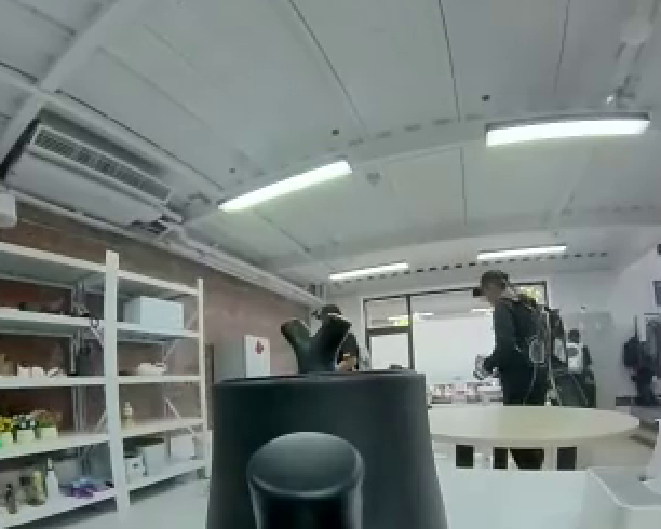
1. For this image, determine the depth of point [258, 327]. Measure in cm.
501.2
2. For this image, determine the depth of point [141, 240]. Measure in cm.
335.8
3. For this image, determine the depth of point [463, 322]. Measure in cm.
500.4
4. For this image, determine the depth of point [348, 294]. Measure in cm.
548.1
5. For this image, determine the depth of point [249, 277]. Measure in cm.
474.1
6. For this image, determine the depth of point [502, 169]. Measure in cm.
313.3
